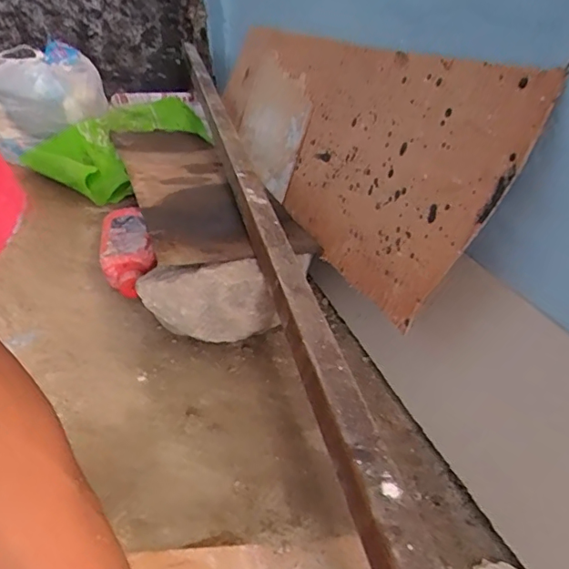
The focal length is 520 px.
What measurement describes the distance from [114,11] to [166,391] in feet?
4.415

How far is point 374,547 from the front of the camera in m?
0.345

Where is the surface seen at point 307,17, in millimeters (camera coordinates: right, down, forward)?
(51, -600, 1161)

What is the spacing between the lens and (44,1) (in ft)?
4.798

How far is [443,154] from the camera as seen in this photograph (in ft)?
1.697

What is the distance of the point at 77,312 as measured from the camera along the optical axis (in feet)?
2.578

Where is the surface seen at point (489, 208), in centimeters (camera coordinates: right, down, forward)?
(17.9, -6.7, 45.1)

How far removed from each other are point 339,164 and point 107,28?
118.9 cm

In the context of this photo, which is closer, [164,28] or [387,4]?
[387,4]

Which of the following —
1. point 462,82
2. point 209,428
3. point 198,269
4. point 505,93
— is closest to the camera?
point 505,93

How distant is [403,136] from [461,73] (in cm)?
8.5

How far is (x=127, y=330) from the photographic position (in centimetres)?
73.7

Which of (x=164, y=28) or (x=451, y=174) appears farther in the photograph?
(x=164, y=28)

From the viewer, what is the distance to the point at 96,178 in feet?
3.518

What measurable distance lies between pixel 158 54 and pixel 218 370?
129.5 centimetres

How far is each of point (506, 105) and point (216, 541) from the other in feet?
1.545

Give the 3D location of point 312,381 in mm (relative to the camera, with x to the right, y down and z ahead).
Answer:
(25, 87, 467)

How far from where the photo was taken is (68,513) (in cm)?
30.5

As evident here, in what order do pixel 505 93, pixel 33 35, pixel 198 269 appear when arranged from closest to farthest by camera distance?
1. pixel 505 93
2. pixel 198 269
3. pixel 33 35

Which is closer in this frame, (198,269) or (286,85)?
(198,269)

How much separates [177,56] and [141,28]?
0.430 feet

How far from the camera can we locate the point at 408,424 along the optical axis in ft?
1.920

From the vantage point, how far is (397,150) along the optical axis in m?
0.587
